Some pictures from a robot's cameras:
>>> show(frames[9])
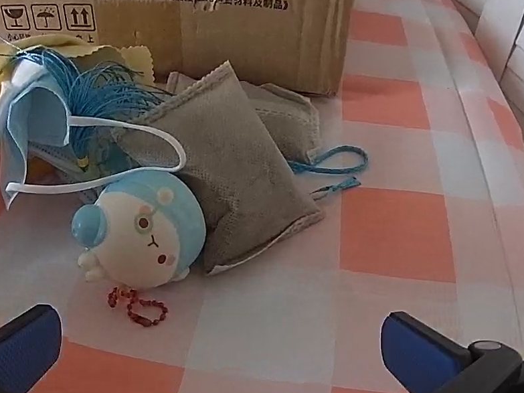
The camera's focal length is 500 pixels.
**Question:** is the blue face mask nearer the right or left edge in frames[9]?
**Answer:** left

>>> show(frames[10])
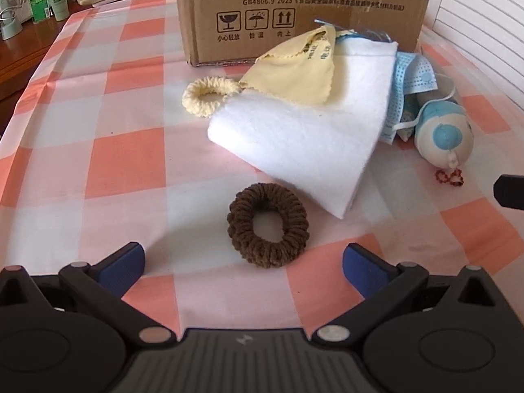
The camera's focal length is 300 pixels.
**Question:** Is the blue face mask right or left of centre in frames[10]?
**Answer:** right

